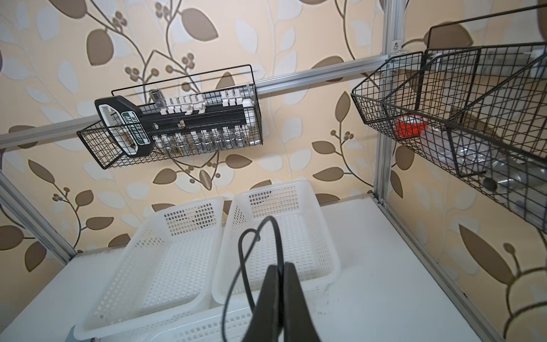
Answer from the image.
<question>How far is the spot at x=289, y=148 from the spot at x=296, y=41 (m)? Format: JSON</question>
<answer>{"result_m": 0.278}</answer>
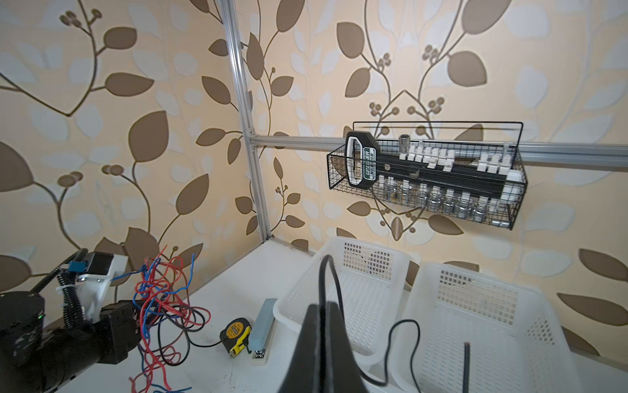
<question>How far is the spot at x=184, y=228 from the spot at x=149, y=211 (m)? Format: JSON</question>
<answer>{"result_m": 0.119}</answer>
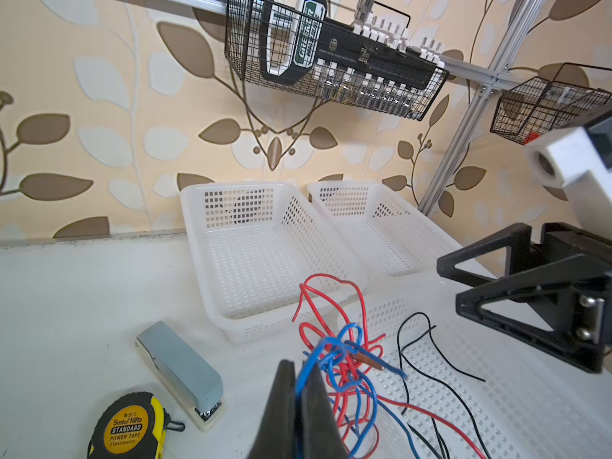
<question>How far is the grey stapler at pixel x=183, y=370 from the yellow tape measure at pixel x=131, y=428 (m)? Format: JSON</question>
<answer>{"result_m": 0.068}</answer>
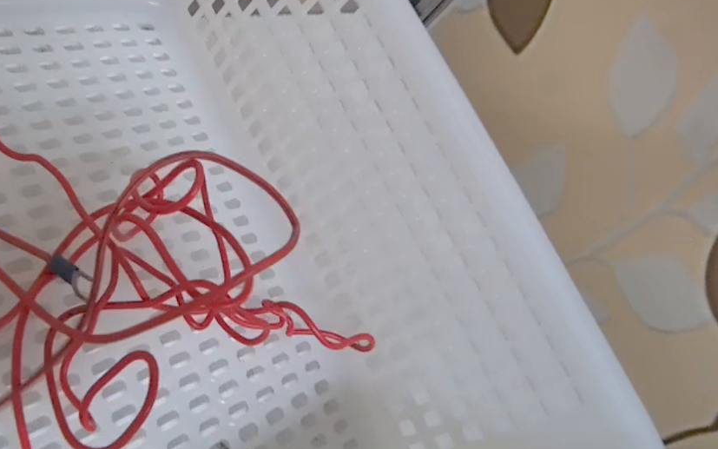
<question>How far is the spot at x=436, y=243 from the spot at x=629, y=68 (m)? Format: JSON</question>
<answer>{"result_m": 0.299}</answer>
